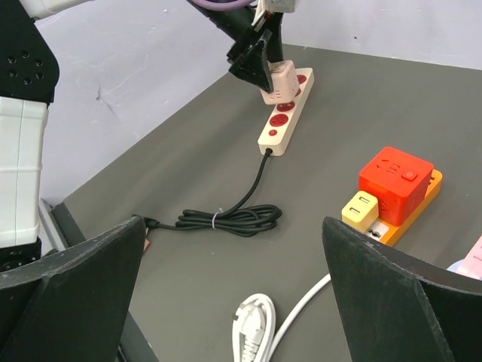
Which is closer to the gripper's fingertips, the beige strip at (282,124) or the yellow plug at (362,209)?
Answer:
The yellow plug
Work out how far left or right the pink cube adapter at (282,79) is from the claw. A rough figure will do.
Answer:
Right 78 mm
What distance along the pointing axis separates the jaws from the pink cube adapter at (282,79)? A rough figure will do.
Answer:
388 mm
